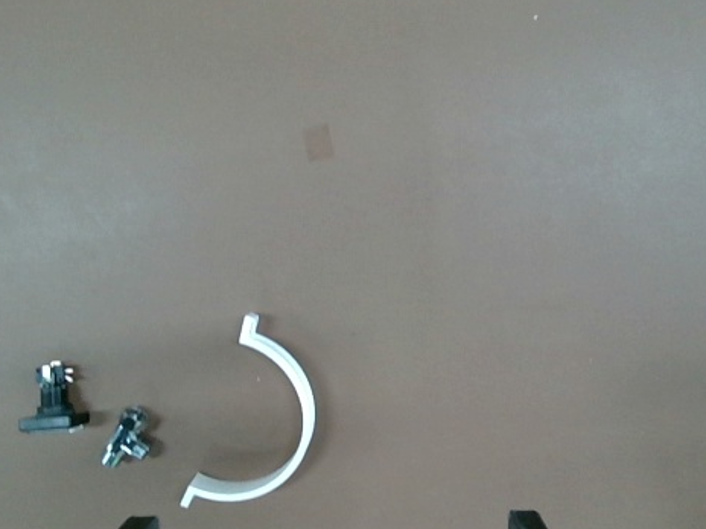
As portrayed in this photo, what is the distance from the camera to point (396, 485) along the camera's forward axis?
547 mm

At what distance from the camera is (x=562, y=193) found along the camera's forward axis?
0.52 meters

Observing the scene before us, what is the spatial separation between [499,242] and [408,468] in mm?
228

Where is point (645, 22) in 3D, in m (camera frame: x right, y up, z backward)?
(0.250, 0.207, -0.505)

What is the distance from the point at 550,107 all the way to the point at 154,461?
494 millimetres

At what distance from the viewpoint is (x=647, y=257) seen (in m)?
0.52

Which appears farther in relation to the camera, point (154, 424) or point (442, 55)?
point (154, 424)

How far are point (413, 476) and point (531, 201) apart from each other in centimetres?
27.7

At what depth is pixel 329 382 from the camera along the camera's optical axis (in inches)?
21.58

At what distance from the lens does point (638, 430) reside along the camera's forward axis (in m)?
0.52

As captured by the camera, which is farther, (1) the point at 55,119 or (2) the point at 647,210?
(1) the point at 55,119

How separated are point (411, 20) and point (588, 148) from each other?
0.19m

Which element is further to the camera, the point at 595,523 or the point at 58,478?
the point at 58,478

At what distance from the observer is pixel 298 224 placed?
54.3 cm

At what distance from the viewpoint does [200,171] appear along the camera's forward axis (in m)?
0.55

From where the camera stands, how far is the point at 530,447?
1.750 ft

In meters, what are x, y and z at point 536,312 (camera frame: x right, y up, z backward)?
(0.166, -0.044, -0.527)

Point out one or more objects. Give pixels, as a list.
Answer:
- half-ring [306, 414]
